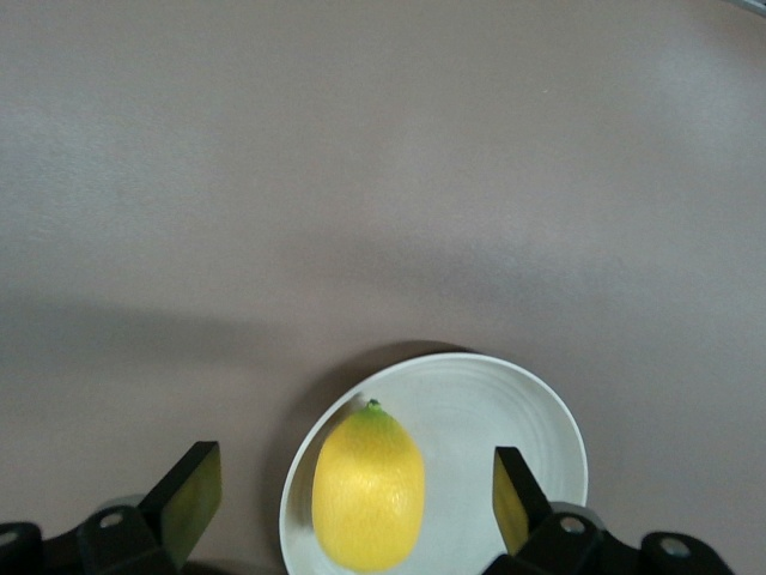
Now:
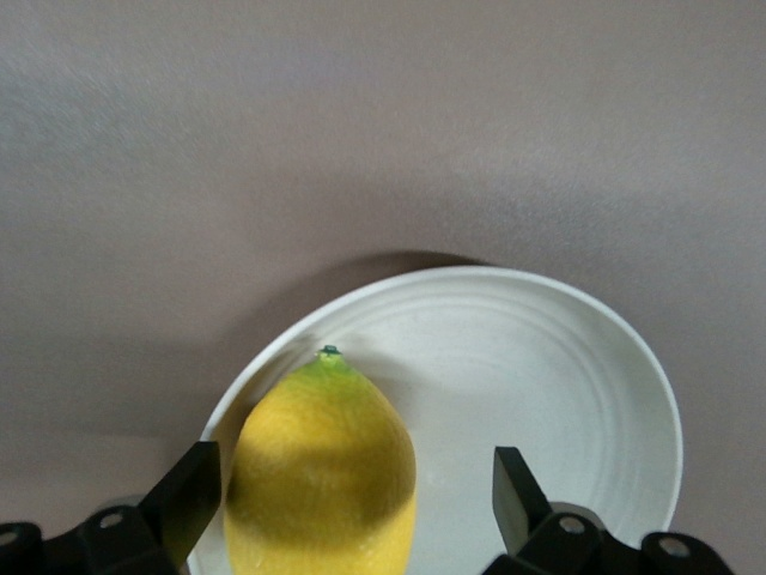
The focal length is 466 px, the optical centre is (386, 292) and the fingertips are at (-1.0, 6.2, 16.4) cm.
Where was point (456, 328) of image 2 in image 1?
[446, 388]
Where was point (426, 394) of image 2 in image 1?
[427, 434]
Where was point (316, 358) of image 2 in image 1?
[366, 407]
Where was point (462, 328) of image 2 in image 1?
[450, 388]
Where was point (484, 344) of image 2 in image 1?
[463, 398]
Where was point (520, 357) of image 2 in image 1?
[485, 406]
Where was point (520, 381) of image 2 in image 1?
[485, 422]
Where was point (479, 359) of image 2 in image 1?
[460, 408]
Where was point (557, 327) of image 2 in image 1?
[508, 388]
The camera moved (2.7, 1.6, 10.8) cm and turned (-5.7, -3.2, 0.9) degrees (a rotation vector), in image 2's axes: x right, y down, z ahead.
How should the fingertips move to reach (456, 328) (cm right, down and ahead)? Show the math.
Match in image 1: (446, 388)
Lens distortion: small
Without the rotation = (446, 388) rotated by (5.7, 3.2, -0.9) degrees = (473, 340)
Disparity in x = 473 − 456 = 17 px
Pixels from centre = 473 − 386 = 87 px
Depth = (focal length × move right − pixels from centre × move ahead) ÷ disparity = (466 × 2.7 − 87 × 10.8) ÷ 17 = (1258.2 − 939.6) ÷ 17 = 318.6 ÷ 17 = 18.7 cm
Right of the camera = (x − centre x) × depth ÷ focal length = (456 − 386) × 18.7 ÷ 466 = 2.8 cm
Down from the camera = (y − centre y) × depth ÷ focal length = (328 − 292) × 18.7 ÷ 466 = 1.4 cm
From the fingertips = (right, down, depth) − fingertips = (2.8, 1.4, 18.7) − (-1.0, 6.2, 16.4) = (3.8, -4.8, 2.3) cm
Between the fingers? no
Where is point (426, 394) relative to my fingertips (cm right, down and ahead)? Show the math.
Match in image 1: (427, 434)
Lens distortion: small
Without the rotation = (427, 434) rotated by (5.7, 3.2, -0.9) degrees = (454, 385)
Disparity in x = 454 − 426 = 28 px
Pixels from centre = 454 − 386 = 68 px
Depth = (focal length × move right − pixels from centre × move ahead) ÷ disparity = (466 × 2.7 − 68 × 10.8) ÷ 28 = (1258.2 − 734.4) ÷ 28 = 523.8 ÷ 28 = 18.7 cm
Right of the camera = (x − centre x) × depth ÷ focal length = (426 − 386) × 18.7 ÷ 466 = 1.6 cm
Down from the camera = (y − centre y) × depth ÷ focal length = (394 − 292) × 18.7 ÷ 466 = 4.1 cm
From the fingertips = (right, down, depth) − fingertips = (1.6, 4.1, 18.7) − (-1.0, 6.2, 16.4) = (2.6, -2.1, 2.3) cm
Between the fingers? no
